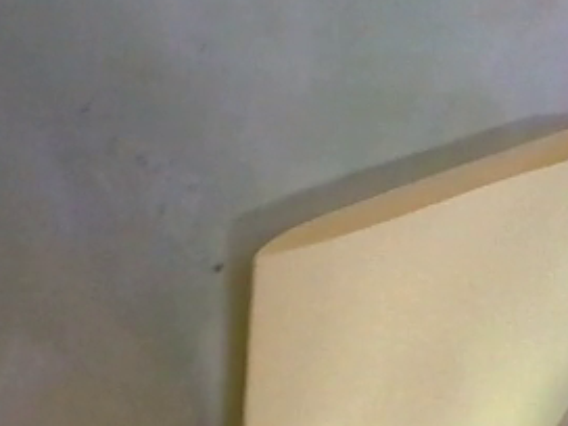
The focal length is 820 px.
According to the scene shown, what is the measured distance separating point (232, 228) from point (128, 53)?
0.93 inches

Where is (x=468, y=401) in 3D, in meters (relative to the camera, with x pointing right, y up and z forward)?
(0.030, -0.031, 0.139)

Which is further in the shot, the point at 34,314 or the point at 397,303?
the point at 397,303

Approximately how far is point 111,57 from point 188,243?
22mm

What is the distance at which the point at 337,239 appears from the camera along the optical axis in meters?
0.097

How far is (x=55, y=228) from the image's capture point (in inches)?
2.70

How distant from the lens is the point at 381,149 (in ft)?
0.325

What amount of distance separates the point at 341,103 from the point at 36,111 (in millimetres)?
38

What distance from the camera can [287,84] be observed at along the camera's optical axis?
83mm

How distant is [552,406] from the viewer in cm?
16.9

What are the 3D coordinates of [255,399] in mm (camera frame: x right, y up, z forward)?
(-3, -22, 96)

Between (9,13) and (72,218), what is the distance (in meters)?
0.019

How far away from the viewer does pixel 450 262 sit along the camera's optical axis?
11.8cm

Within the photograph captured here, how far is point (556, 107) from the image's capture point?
0.128 m

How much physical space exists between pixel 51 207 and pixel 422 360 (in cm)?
7.1

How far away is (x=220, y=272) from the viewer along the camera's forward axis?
0.086 metres

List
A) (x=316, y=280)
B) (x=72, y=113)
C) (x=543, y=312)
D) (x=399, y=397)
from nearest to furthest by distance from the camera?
(x=72, y=113) → (x=316, y=280) → (x=399, y=397) → (x=543, y=312)

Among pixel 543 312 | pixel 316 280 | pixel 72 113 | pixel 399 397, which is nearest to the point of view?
pixel 72 113

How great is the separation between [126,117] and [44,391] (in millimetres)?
26

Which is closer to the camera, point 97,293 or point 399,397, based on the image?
point 97,293

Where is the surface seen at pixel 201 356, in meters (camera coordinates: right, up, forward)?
(-0.009, -0.015, 0.088)

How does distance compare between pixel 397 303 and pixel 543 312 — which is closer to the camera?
pixel 397 303

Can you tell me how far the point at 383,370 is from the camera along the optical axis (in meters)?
0.116
